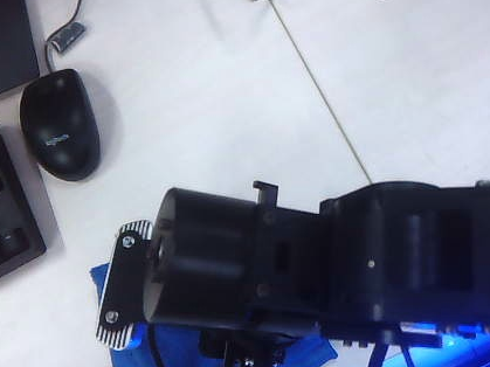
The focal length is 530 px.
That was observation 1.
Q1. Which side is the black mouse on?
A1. left

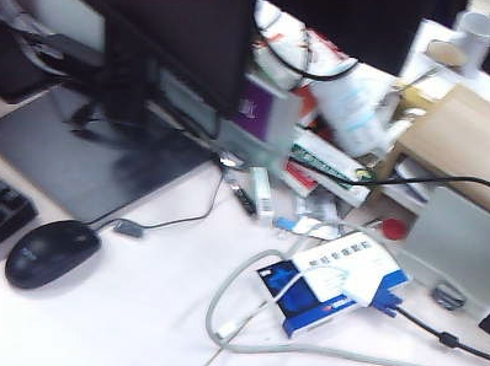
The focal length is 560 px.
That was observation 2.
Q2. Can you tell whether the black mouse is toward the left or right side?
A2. left

